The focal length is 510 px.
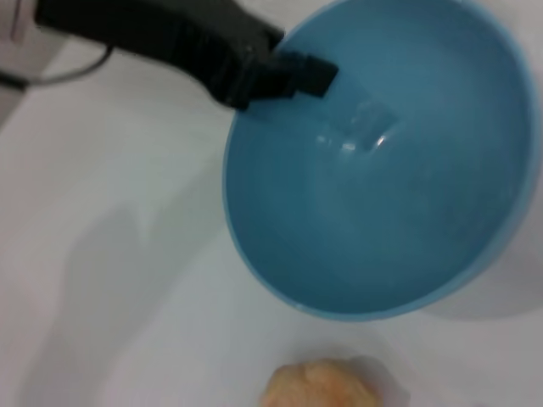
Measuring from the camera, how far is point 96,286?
0.423 metres

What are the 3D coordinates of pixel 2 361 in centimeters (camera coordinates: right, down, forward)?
(-23.2, 13.3, 43.9)

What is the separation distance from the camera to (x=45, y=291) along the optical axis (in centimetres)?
45.3

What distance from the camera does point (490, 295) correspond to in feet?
0.886

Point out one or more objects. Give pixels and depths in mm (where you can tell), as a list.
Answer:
- bowl (382, 170): 317 mm
- clamp (288, 71)

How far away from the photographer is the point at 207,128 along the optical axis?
0.444 metres

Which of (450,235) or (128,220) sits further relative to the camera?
(128,220)

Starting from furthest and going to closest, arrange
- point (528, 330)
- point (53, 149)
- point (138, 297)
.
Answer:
point (53, 149), point (138, 297), point (528, 330)

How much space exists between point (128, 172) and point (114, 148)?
0.044 metres

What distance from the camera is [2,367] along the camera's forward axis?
43.6 cm

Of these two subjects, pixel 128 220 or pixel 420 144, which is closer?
pixel 420 144

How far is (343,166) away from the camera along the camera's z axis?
328 mm

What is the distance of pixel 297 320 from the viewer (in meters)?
0.318

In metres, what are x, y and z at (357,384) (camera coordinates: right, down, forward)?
(0.043, 0.096, 0.275)

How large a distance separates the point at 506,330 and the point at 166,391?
0.700ft

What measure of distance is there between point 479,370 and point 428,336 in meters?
0.030

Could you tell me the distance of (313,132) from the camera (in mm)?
326

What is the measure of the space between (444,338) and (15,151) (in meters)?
0.527
